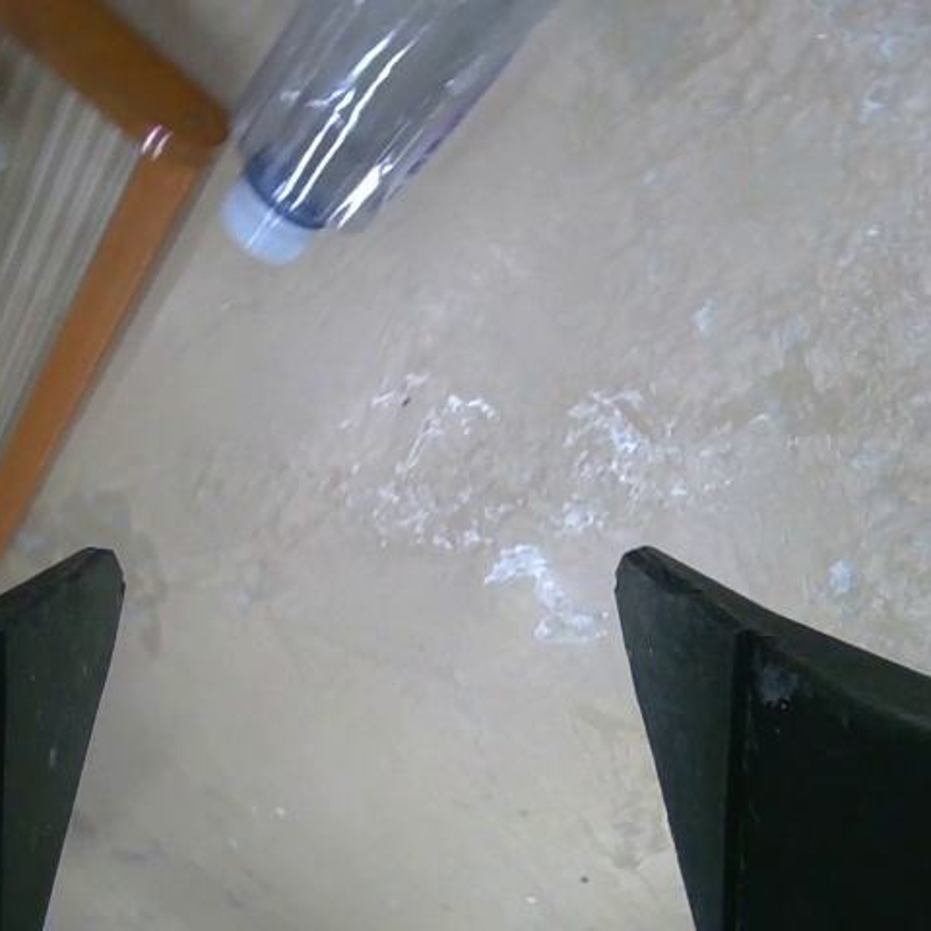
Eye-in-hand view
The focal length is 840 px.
Would turning the camera right reduce the error in centring the cap at x=272, y=237?
Answer:
no
Were the photo printed and hung upside down on a wall, which of the bottle at x=375, y=76 or the cap at x=272, y=237 would be seen nearer the ceiling?
Answer:
the cap
